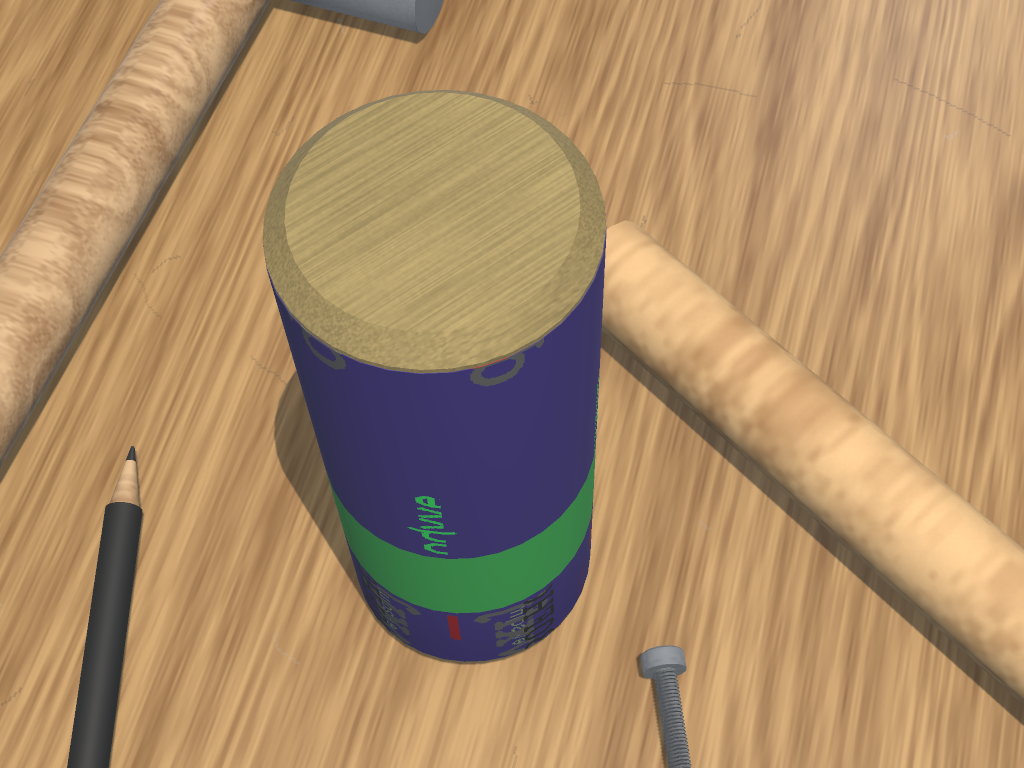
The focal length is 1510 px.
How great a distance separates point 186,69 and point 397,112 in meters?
0.171

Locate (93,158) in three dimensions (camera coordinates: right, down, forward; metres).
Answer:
(-0.104, -0.056, 0.374)

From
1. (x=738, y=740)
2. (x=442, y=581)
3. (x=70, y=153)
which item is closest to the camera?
(x=442, y=581)

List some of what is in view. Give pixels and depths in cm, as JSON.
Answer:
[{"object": "bolt", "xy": [669, 699], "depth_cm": 32.1}]

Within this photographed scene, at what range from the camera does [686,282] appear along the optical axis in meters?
0.352

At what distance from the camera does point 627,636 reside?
0.335m

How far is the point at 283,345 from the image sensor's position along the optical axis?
0.375 meters

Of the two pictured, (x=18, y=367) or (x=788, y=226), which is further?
(x=788, y=226)

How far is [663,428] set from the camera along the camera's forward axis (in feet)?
1.183

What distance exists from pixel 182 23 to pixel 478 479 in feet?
0.651

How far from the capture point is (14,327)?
1.151 feet

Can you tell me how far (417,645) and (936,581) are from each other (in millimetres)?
111

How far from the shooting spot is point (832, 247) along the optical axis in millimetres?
386

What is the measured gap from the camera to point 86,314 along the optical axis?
370 millimetres

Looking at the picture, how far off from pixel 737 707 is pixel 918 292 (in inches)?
4.69

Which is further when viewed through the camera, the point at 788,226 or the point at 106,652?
the point at 788,226

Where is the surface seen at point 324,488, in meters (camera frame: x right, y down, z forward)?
(-0.044, 0.025, 0.355)

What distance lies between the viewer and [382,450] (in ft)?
0.805
